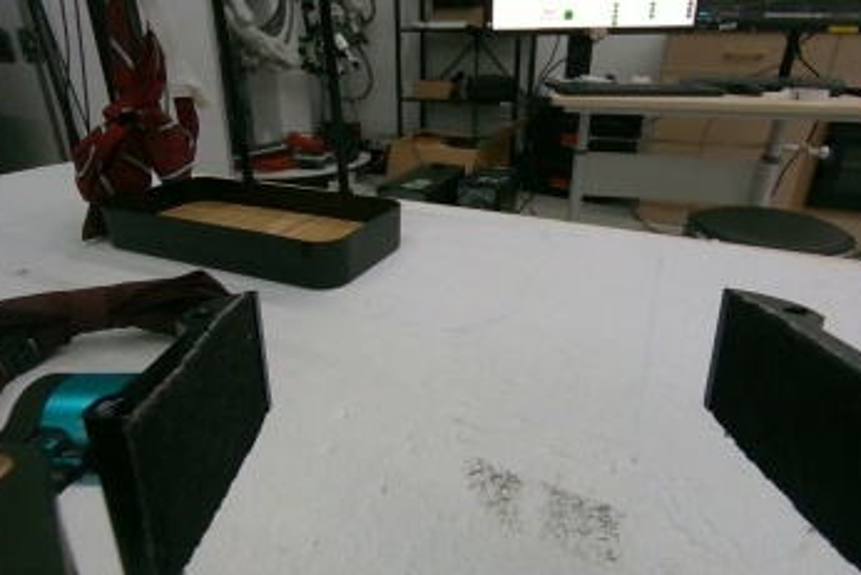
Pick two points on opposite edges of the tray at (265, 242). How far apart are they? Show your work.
Real size ~ 19.9 cm
Edge pixels: (102, 210), (393, 249)
Size in pixels = sqrt((393 - 102)**2 + (249 - 210)**2) = 294 px
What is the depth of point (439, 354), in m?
0.255
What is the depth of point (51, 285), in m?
0.324
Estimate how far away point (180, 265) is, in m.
0.354
